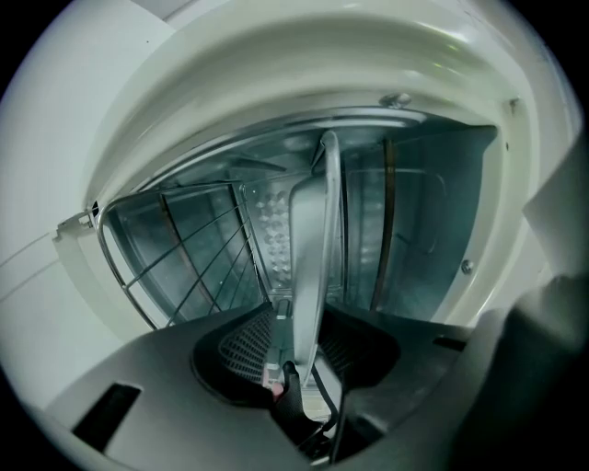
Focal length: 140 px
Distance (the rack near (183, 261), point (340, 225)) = 264mm
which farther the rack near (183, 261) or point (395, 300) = the rack near (183, 261)
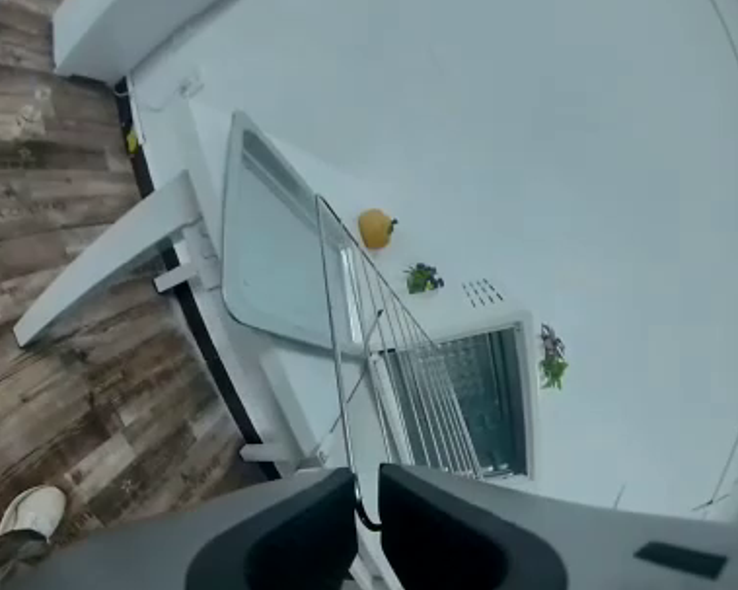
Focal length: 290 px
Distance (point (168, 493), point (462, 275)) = 1092mm
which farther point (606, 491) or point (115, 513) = point (606, 491)
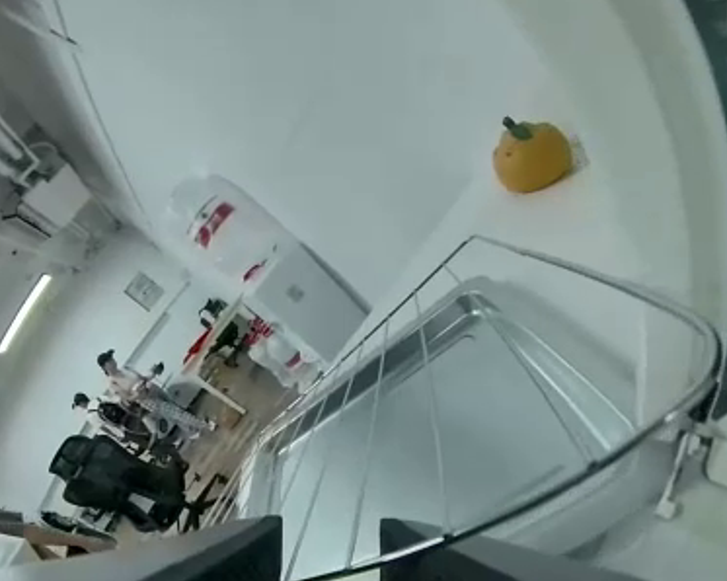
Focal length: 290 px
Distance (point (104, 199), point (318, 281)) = 3877mm
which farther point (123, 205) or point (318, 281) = point (123, 205)
